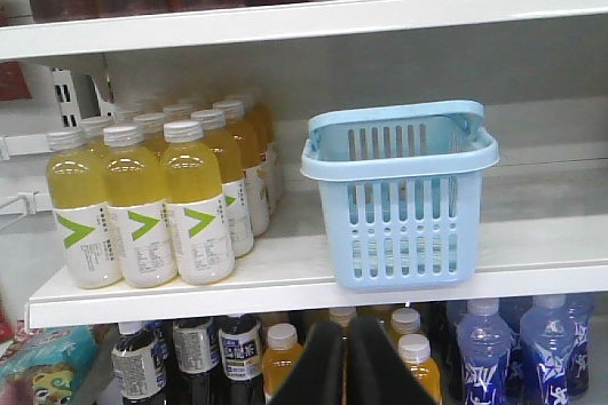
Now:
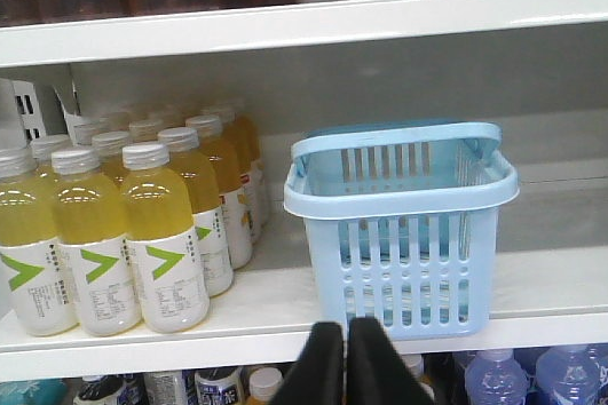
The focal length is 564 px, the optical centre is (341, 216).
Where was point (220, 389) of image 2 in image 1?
[241, 343]
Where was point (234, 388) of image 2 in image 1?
[253, 342]
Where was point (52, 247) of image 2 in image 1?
[101, 210]
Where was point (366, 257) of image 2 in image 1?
[371, 215]
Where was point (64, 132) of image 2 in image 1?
[98, 118]
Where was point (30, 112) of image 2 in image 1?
[67, 100]
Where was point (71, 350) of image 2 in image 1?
[117, 299]
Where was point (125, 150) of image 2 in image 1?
[166, 126]
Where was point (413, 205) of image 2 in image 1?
[411, 169]
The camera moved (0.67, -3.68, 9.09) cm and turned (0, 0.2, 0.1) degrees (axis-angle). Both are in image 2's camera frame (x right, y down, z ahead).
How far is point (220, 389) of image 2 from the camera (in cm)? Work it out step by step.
Match in image 1: (241, 343)
Lens distortion: small
Without the rotation = (241, 343) rotated by (0, -0.2, -0.1) degrees = (239, 343)
Parallax in y = 343 - 389 = -46 px
Pixels from centre = 343 - 216 = 127 px
Depth = (focal length * move down - pixels from centre * move ahead) / parallax = (564 * (-3.68) - 127 * 9.09) / (-46) = (-2075.52 - 1154.43) / (-46) = -3229.95 / (-46) = 70.2 cm
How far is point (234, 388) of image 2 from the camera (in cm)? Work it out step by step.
Match in image 1: (253, 342)
Lens distortion: small
Without the rotation = (253, 342) rotated by (0, -0.2, -0.1) degrees = (251, 342)
Parallax in y = 342 - 388 = -46 px
Pixels from centre = 342 - 216 = 126 px
Depth = (focal length * move down - pixels from centre * move ahead) / parallax = (564 * (-3.68) - 126 * 9.09) / (-46) = (-2075.52 - 1145.34) / (-46) = -3220.86 / (-46) = 70.0 cm
